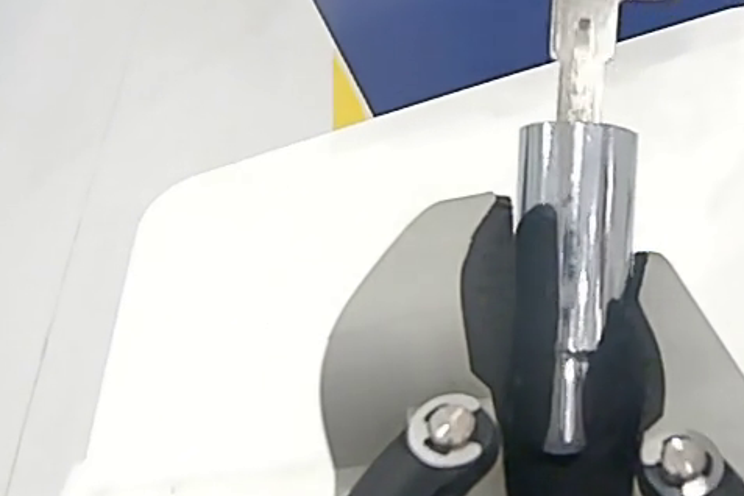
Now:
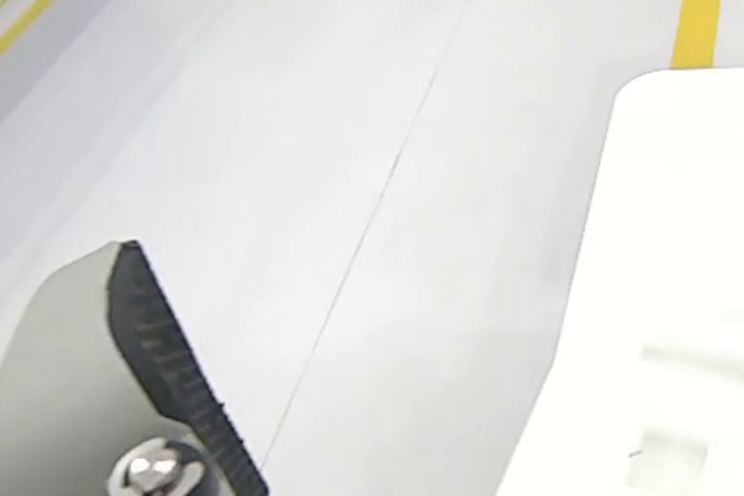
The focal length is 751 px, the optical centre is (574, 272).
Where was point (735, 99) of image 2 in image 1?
[275, 184]
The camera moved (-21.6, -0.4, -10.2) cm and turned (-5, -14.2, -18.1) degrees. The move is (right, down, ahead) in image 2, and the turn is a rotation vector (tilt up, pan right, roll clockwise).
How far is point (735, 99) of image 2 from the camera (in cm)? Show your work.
Match in image 1: (275, 184)
Lens distortion: small
With the camera's turn undone = (275, 184) rotated by (5, 14.2, 18.1) degrees = (518, 68)
Parallax in x = 518 - 735 = -217 px
Pixels from centre = 518 - 574 = -56 px
Depth = (focal length * move right - pixels from centre * move ahead) / parallax = (751 * (-21.6) - (-56) * (-10.2)) / (-217) = (-16221.6 - 571.2) / (-217) = -16792.8 / (-217) = 77.4 cm
